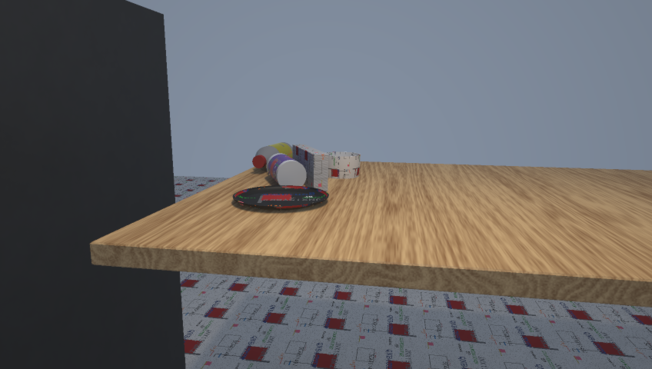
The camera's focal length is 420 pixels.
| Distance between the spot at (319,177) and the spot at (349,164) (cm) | 15 |
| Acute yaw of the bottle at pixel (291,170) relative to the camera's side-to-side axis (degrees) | 73 |
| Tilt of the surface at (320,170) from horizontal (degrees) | 90 |
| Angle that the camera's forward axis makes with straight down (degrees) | 79 |
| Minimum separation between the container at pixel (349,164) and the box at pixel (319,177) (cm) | 4 |
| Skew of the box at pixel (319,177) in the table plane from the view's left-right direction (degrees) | 73 |
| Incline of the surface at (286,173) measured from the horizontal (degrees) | 90 |
